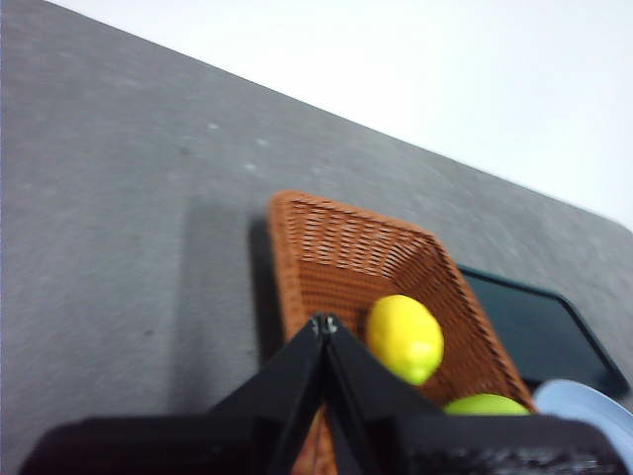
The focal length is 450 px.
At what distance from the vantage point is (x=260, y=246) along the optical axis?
42.3 cm

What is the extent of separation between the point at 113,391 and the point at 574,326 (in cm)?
54.9

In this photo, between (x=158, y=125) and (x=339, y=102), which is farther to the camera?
(x=339, y=102)

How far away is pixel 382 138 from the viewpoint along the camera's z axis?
2.622ft

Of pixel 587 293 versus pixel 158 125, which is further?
pixel 587 293

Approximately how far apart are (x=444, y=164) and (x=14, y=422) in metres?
0.76

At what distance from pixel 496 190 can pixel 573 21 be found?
0.995 feet

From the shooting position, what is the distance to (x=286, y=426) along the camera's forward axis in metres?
0.08

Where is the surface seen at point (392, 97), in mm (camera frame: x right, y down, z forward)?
(119, -245, 784)

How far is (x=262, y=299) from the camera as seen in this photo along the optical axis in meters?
0.37

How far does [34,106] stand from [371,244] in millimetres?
348

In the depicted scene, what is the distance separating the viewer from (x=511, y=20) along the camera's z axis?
2.384 feet

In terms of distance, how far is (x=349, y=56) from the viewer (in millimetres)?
724

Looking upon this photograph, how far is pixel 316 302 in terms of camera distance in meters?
0.39

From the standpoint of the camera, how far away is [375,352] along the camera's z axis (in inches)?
13.56

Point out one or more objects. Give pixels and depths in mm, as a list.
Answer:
- lemon [405, 337]: 330 mm
- green apple [485, 406]: 293 mm
- brown wicker basket [340, 251]: 434 mm

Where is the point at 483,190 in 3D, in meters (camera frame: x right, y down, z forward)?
(0.293, -0.088, 0.828)

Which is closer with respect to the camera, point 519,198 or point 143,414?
point 143,414
